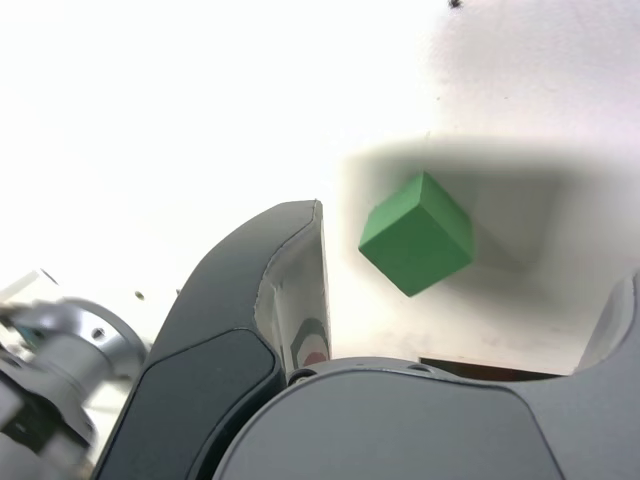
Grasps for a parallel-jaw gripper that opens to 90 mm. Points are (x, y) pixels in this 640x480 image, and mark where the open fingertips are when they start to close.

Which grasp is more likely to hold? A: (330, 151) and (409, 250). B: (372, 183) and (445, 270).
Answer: B

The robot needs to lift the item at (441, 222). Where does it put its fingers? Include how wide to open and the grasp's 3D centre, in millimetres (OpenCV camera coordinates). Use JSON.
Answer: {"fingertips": [[361, 170], [470, 271]], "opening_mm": 85, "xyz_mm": [55, -10, 213]}

